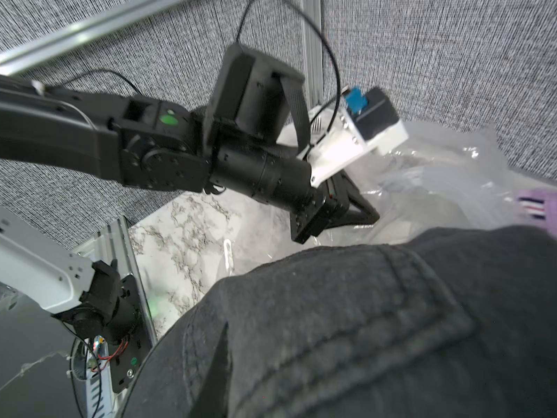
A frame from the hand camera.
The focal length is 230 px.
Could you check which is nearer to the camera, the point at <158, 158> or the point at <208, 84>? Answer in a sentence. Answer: Looking at the point at <158, 158> and the point at <208, 84>, what sits nearer the lens is the point at <158, 158>.
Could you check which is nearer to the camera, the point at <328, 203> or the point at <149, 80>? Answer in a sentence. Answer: Looking at the point at <328, 203> and the point at <149, 80>, what sits nearer the lens is the point at <328, 203>.
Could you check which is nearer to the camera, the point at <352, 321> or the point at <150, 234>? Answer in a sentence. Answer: Looking at the point at <352, 321> and the point at <150, 234>, what sits nearer the lens is the point at <352, 321>.
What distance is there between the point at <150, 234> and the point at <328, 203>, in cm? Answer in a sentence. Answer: The estimated distance from the point at <328, 203> to the point at <150, 234> is 52.0 cm.
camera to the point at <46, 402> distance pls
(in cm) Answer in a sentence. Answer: From the lens, the point at <46, 402> is about 35.8 cm away.
